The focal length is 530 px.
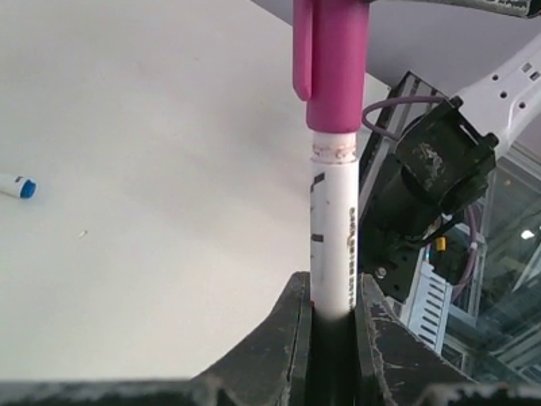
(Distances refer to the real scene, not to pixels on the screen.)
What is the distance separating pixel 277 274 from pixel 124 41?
0.310 meters

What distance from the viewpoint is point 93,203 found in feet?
1.471

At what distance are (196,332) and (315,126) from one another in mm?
332

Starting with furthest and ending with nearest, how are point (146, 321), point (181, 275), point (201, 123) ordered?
point (201, 123) → point (181, 275) → point (146, 321)

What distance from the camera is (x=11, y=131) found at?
46.3cm

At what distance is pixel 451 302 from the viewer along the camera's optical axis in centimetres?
52.2

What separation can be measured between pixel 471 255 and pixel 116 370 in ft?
1.253

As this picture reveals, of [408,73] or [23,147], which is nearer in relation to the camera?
[23,147]

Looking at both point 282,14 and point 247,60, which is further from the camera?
point 282,14

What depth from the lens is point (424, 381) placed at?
72 mm

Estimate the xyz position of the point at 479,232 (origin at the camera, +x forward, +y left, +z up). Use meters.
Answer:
(0.616, -0.256, -0.036)

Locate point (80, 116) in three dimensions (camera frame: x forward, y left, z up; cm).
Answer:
(50.0, 16.9, 7.7)

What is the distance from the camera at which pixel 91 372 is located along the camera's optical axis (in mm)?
364

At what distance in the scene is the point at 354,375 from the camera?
110mm

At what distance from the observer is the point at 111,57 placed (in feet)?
1.851

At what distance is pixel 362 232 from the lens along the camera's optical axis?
0.525 meters

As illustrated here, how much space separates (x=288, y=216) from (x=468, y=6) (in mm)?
413
